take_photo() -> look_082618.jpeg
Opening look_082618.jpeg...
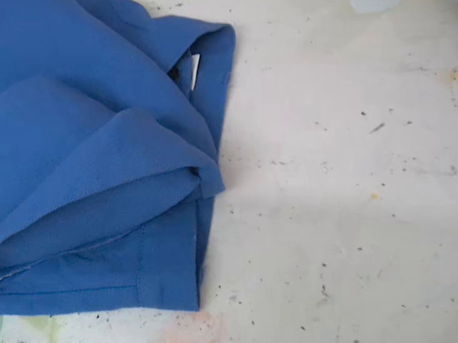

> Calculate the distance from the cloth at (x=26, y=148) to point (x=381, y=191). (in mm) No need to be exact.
Around 235 mm, point to point.
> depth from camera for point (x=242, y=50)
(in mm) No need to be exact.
Roughly 388 mm.
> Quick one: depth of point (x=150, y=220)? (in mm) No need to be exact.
Around 301 mm.
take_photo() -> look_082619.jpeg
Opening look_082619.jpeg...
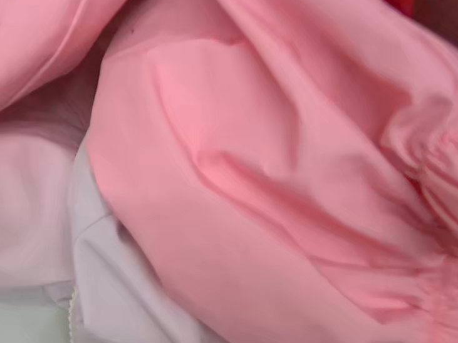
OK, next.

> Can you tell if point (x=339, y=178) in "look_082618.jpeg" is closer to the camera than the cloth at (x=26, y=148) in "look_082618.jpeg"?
nope
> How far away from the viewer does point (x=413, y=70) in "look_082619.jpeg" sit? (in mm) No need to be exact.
It's about 135 mm away.
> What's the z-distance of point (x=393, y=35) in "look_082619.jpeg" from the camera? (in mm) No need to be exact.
That's 140 mm.
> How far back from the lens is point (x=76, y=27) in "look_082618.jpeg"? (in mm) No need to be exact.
About 323 mm.
